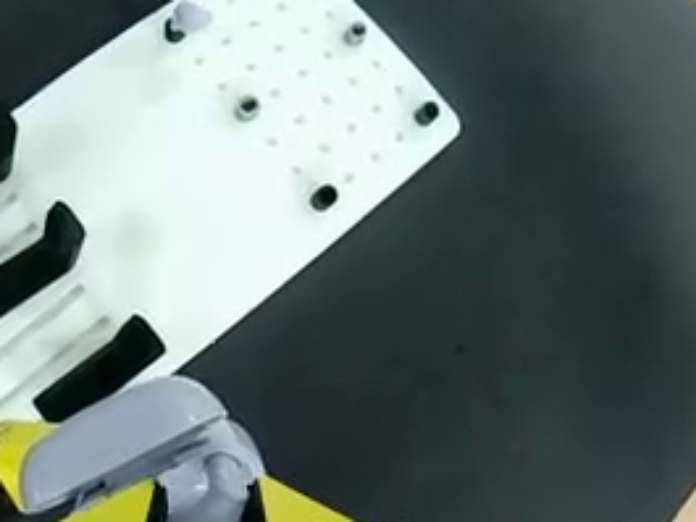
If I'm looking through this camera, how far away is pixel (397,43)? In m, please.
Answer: Approximately 0.318 meters.
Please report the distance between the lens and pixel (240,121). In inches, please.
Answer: I'd estimate 10.9 inches.
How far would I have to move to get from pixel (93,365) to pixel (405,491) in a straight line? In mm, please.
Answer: approx 176 millimeters
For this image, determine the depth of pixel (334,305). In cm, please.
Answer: Depth: 28.4 centimeters.
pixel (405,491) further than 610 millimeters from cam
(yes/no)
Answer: no
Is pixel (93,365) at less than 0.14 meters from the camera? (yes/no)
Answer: no
